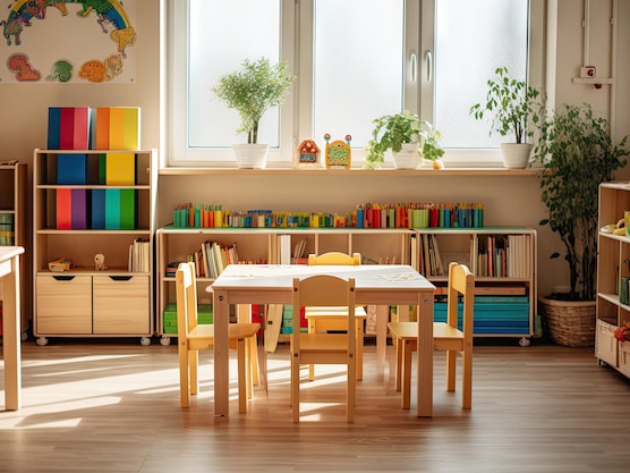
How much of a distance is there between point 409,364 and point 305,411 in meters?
0.59

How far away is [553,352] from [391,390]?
1.67 meters

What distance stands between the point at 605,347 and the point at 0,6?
4.76 m

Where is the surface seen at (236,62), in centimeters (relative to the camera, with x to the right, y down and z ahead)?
(-59, -129, 680)

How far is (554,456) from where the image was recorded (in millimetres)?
3936

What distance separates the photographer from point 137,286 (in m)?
6.32

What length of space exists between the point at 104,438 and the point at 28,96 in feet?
10.9

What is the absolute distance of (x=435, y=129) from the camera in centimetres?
687

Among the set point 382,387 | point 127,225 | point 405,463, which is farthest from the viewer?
point 127,225

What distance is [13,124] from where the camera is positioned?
664 cm

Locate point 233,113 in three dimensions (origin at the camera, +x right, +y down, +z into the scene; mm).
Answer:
(-607, -917, 6824)

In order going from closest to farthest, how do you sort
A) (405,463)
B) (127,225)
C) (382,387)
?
(405,463) → (382,387) → (127,225)

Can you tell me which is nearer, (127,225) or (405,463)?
(405,463)

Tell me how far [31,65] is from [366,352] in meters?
3.16

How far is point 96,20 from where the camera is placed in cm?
656

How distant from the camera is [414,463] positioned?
384cm

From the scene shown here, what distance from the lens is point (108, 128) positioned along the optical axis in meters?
6.39

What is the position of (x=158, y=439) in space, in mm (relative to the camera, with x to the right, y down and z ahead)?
(-717, 926, 4155)

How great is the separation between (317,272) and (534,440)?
1543mm

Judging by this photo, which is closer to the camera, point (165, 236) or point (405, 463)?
point (405, 463)

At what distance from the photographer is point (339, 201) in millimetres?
6798

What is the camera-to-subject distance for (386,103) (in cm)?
686

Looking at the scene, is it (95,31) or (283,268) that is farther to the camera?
(95,31)
